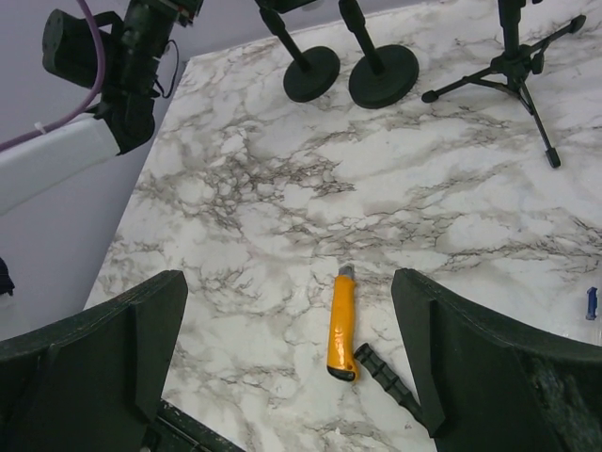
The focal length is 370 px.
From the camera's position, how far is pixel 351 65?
2.037ft

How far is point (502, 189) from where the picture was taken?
0.427 m

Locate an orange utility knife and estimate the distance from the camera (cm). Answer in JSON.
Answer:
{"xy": [341, 324], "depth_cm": 44.8}

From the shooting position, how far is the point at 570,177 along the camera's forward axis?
39.5cm

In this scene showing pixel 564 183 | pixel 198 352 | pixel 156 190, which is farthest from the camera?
pixel 156 190

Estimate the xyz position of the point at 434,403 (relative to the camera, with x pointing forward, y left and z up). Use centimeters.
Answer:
(10.4, -3.7, -5.0)

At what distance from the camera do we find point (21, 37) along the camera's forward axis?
26.62 inches

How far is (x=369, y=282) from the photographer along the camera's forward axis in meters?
0.471

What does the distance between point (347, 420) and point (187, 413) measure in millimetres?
258

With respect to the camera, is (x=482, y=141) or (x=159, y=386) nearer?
(x=159, y=386)

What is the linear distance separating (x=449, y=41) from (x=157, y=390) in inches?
23.24

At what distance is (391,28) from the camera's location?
603mm

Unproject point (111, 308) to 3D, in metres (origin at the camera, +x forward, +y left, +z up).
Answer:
(0.099, 0.052, -0.022)

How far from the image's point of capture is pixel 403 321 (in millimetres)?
136

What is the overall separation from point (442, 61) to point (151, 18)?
395 mm

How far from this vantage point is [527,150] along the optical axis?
0.428m

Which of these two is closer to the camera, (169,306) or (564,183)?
(169,306)

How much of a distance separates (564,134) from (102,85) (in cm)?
54.4
